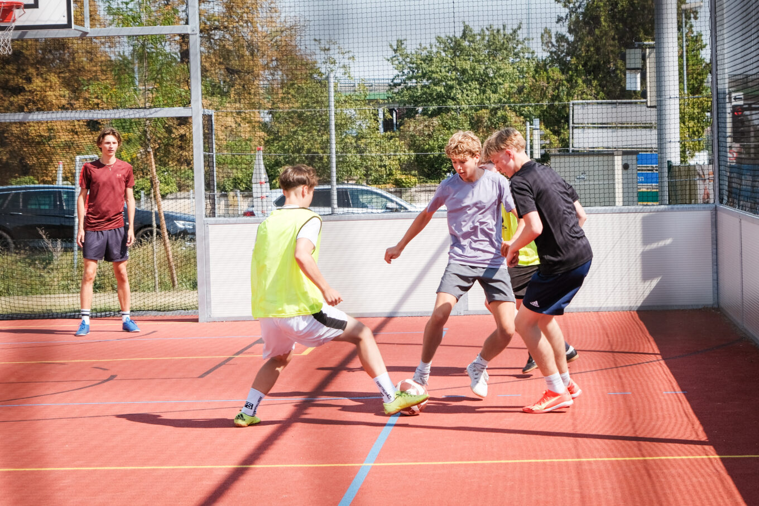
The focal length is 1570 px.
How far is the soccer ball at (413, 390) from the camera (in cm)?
994.9
